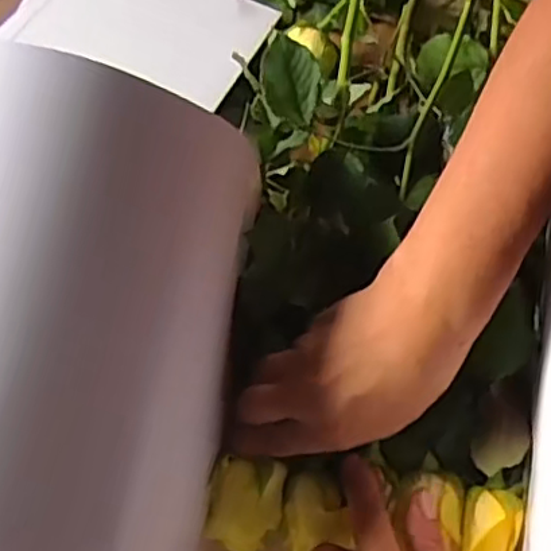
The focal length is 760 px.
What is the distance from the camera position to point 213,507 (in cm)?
37.6

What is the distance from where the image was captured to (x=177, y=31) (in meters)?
0.579

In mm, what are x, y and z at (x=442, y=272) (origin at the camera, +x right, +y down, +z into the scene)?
(71, -1, 317)

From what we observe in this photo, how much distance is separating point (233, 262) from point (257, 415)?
0.074 metres

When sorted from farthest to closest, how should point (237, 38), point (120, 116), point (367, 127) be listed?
1. point (237, 38)
2. point (367, 127)
3. point (120, 116)

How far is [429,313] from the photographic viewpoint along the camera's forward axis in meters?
0.320

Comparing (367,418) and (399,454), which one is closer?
(367,418)

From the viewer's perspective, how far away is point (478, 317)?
31.7 centimetres

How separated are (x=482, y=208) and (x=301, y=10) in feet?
1.098

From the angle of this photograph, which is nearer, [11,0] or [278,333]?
[278,333]

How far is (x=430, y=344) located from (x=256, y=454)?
0.109 metres

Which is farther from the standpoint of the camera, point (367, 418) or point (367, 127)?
point (367, 127)

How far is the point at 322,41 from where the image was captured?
0.535 meters

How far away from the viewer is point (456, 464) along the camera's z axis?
382 millimetres

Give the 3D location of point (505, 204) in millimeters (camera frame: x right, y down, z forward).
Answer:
(96, -30, 307)

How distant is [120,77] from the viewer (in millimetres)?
323

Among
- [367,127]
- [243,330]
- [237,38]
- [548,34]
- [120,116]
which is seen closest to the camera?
[548,34]

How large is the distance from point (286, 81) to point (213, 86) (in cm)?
19.6

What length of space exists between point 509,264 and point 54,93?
0.207m

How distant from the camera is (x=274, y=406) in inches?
14.16

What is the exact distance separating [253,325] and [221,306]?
0.020m

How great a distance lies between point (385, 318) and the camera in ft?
1.081

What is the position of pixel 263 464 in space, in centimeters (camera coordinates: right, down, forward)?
(-0.5, 9.2, 37.7)
